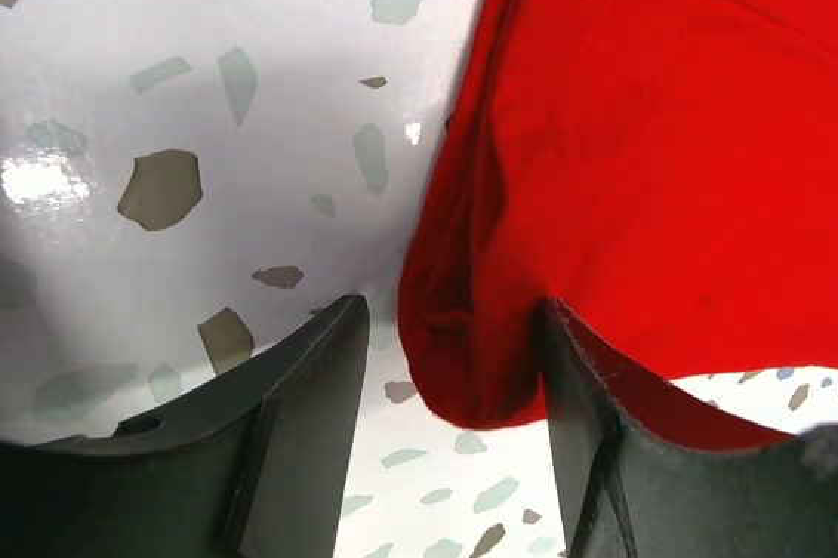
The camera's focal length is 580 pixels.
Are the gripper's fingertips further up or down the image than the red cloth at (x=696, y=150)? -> down
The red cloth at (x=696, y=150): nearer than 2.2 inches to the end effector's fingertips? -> no
